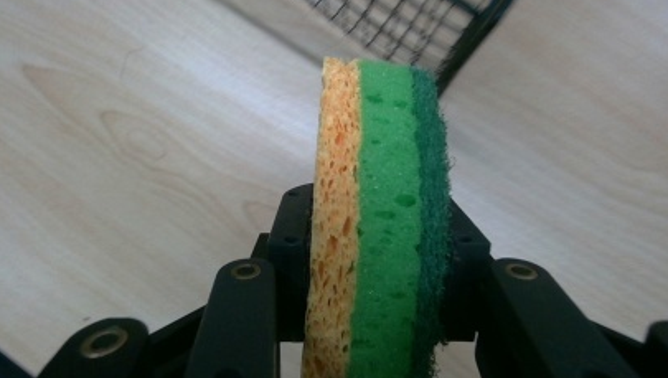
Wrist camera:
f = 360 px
- Camera distance of the basket @ (421, 23)?
- 20.3 centimetres
- The surface at (86, 89) or the sponge @ (380, 197), farther from camera?
- the surface at (86, 89)
- Tell me if the surface at (276, 141) is beyond 40 centimetres from the camera. Write 1 for yes and 0 for no.
- 0
- How far does the surface at (315, 14) lie from the point of view of this shot?
- 20.8 centimetres
- what is distance of the surface at (190, 164) to the camera
- 19.9 centimetres
- For this image, determine the depth of the surface at (513, 93).
- 19.7 centimetres
